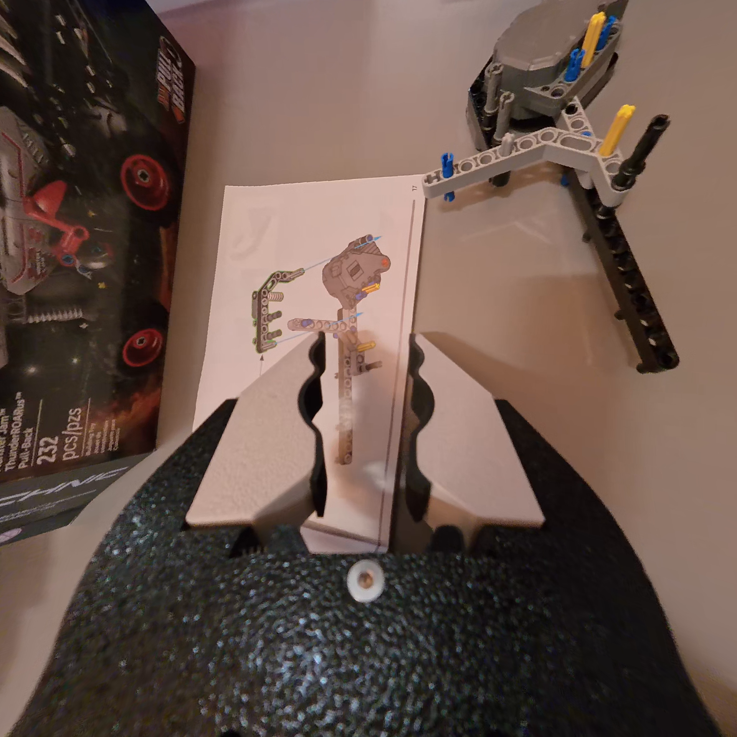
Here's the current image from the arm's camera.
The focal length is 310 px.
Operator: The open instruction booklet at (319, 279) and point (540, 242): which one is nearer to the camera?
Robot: The nearer one is point (540, 242).
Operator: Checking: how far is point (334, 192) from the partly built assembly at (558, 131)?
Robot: I get 11.1 centimeters.
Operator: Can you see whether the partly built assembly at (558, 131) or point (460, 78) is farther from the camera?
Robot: Point (460, 78) is the farther one.
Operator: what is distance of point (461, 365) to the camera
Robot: It's roughly 15.8 centimeters from the lens.
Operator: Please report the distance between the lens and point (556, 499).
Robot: Close to 6.7 centimeters.
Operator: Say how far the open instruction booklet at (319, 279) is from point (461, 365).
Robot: Somewhere around 9.3 centimeters.
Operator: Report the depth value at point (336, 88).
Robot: Roughly 18.5 centimeters.
